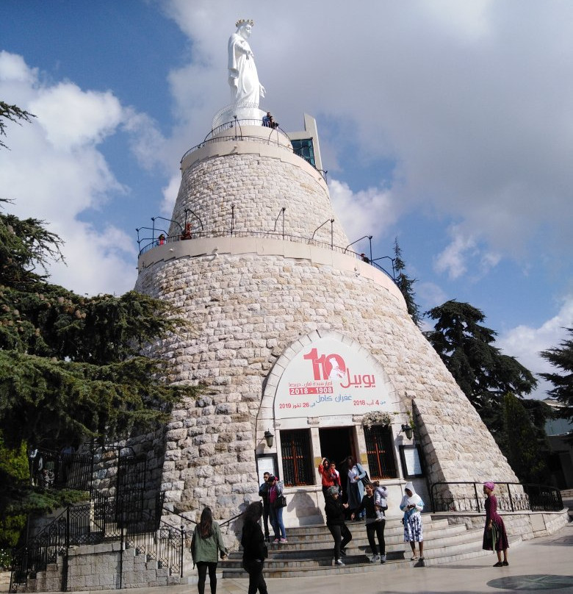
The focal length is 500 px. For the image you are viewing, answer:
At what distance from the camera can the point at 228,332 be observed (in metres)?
13.0

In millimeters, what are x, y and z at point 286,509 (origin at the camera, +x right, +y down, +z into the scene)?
(-8, 4648, 10953)

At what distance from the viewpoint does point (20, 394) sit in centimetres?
664

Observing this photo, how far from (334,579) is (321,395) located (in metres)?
4.92

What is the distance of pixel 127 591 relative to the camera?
828 centimetres

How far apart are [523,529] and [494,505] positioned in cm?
464

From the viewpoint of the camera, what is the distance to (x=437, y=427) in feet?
41.4

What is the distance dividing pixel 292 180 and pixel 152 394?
12954mm

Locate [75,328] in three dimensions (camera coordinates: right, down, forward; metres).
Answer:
(-3.79, 0.57, 8.97)

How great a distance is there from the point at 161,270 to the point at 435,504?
1001 centimetres

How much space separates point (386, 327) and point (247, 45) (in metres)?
18.0

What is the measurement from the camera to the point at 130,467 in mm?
12023

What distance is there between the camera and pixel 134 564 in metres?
8.62

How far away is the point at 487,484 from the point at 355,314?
715 cm

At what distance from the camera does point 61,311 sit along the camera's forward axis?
889 cm

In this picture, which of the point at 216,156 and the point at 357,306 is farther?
the point at 216,156

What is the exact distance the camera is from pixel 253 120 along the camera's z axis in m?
22.9

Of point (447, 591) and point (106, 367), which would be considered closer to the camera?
point (447, 591)

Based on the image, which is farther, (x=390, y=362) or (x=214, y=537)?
(x=390, y=362)

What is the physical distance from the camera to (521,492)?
514 inches

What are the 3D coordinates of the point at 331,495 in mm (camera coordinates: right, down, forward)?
(745, 3276, 8234)

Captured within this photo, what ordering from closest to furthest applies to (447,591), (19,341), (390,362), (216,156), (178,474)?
(447,591)
(19,341)
(178,474)
(390,362)
(216,156)

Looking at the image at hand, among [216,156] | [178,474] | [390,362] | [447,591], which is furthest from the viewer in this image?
[216,156]
